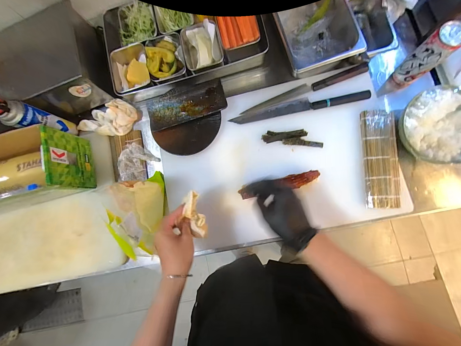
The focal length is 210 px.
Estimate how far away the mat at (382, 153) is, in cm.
49.7
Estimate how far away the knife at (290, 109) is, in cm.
54.8
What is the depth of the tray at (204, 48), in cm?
58.8
